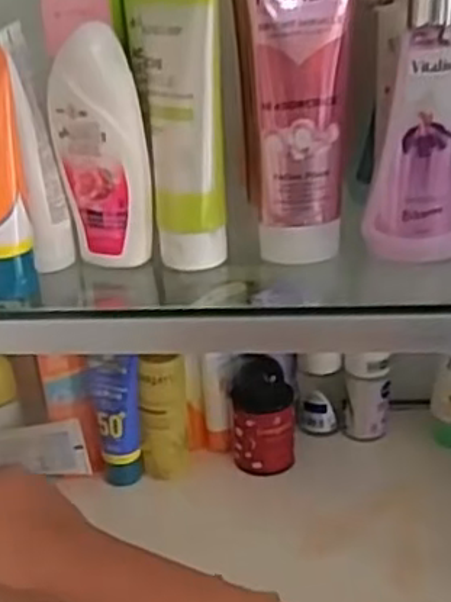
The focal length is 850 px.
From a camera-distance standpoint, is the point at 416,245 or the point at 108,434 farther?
the point at 108,434

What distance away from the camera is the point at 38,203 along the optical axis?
0.473m

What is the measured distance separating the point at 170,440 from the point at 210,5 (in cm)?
37.4

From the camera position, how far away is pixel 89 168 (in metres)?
0.472

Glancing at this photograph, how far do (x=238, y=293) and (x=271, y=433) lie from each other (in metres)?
0.121

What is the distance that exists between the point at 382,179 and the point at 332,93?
52 mm

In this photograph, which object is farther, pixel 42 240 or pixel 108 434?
pixel 108 434

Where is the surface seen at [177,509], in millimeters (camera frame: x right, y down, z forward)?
(-45, 196, 782)

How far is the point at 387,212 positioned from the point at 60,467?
1.188 ft

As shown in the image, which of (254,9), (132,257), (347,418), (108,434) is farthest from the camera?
(347,418)

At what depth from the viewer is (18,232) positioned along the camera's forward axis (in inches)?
17.93

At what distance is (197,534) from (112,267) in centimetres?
37.9

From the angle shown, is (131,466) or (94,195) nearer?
(94,195)

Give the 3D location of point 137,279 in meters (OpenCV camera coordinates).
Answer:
(-0.052, -0.012, 0.502)

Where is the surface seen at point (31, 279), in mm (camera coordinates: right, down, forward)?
(-108, -12, 469)

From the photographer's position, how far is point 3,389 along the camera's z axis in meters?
0.714

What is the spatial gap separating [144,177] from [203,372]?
0.283m

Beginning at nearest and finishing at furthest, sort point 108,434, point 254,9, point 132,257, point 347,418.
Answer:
point 254,9 < point 132,257 < point 108,434 < point 347,418

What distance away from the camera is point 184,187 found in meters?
0.473

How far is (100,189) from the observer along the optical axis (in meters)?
0.475

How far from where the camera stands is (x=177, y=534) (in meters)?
0.789

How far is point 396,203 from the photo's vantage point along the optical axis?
0.475 m

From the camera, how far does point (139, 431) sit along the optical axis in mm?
705
